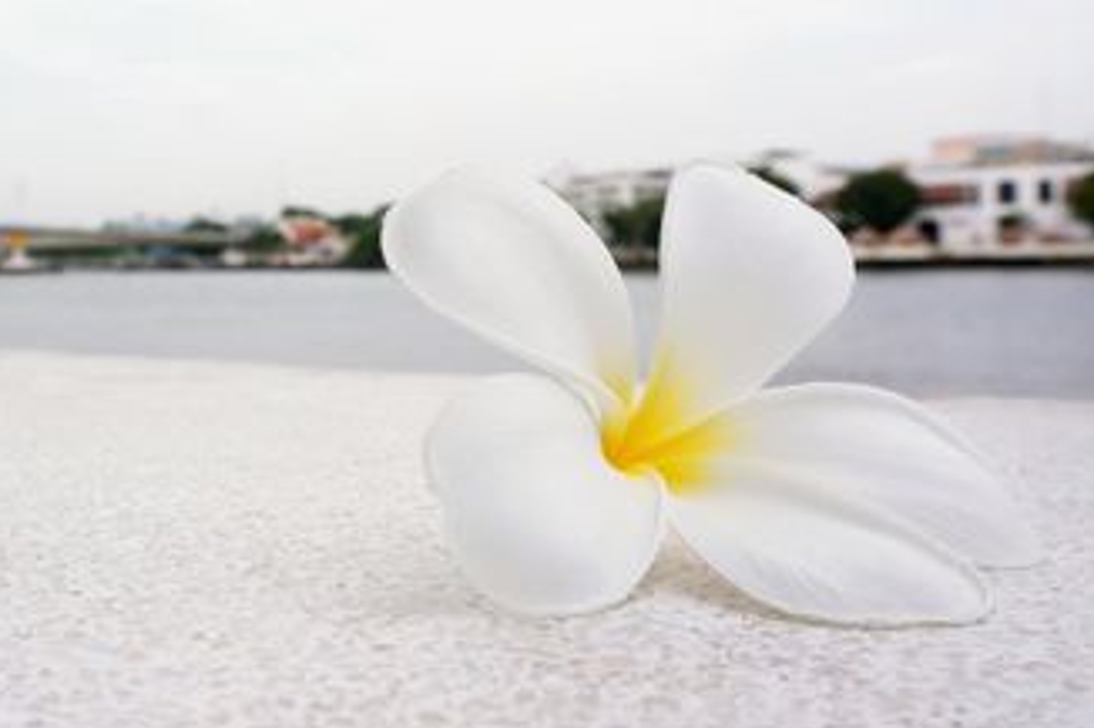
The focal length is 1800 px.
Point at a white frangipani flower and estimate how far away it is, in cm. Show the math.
Position in the image: (692, 414)
Opposite edges: (384, 246), (1028, 561)
Size in pixels = sqrt((1028 - 384)^2 + (561 - 246)^2) = 717 px
True size: about 7.2 cm
Distance = focal length * true size / size in pixels = 1800 * 7.2 / 717 = 18.1 cm
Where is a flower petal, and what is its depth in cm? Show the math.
Position in the image: (884, 464)
Opposite edges: (750, 400), (1035, 541)
Size in pixels = sqrt((1035 - 750)^2 + (541 - 400)^2) = 318 px
True size: about 3.2 cm
Distance = focal length * true size / size in pixels = 1800 * 3.2 / 318 = 18.1 cm
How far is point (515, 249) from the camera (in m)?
0.185
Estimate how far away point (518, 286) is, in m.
0.183
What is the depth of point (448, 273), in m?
0.181
